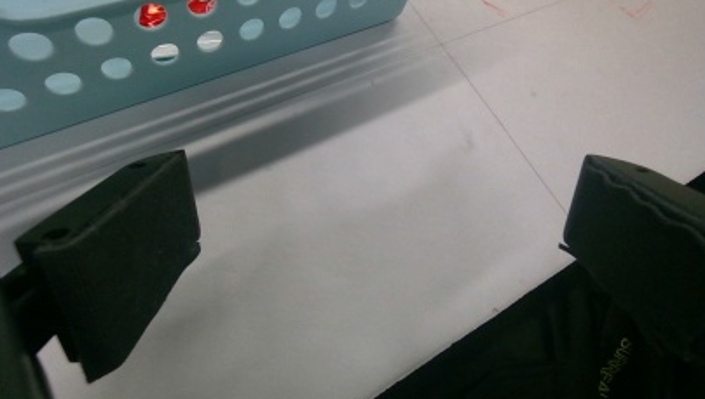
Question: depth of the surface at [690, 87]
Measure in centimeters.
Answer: Roughly 19.4 centimeters.

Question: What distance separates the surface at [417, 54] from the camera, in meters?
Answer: The surface at [417, 54] sits about 0.171 meters away.

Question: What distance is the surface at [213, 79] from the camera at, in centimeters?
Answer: 15.0 centimeters, roughly.

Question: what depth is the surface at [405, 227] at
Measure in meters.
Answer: Around 0.140 meters.

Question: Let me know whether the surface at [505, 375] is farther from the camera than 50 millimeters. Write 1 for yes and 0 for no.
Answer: 1

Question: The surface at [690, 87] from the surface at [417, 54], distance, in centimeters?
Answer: Estimated: 14.8 centimeters.

